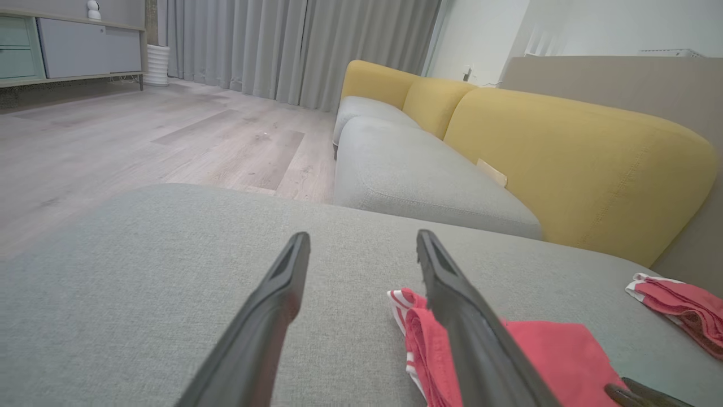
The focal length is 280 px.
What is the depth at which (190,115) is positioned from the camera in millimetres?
2074

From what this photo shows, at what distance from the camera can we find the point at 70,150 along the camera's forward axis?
1.182 m

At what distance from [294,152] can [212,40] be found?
8.191ft

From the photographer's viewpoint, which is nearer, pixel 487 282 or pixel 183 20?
pixel 487 282

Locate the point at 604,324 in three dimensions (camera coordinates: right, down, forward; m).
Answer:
(0.305, 0.137, 0.332)

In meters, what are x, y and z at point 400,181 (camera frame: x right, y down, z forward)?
(0.106, -0.092, 0.742)

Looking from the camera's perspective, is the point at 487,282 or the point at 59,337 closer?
the point at 59,337

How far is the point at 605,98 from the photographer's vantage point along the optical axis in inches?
40.55

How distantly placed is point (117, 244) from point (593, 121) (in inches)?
42.39

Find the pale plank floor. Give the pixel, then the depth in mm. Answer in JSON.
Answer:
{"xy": [142, 130], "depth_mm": 1583}

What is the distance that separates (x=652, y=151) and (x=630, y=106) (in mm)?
471

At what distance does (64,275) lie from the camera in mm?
238

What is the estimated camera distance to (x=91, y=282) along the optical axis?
0.236 meters

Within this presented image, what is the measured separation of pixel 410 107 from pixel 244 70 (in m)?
2.219

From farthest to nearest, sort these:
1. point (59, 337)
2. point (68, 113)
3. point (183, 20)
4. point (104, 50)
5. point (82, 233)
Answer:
1. point (183, 20)
2. point (104, 50)
3. point (68, 113)
4. point (82, 233)
5. point (59, 337)

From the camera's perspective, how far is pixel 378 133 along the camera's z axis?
3.885ft

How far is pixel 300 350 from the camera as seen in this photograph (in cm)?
22.2

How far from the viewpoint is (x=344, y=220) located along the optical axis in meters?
0.431
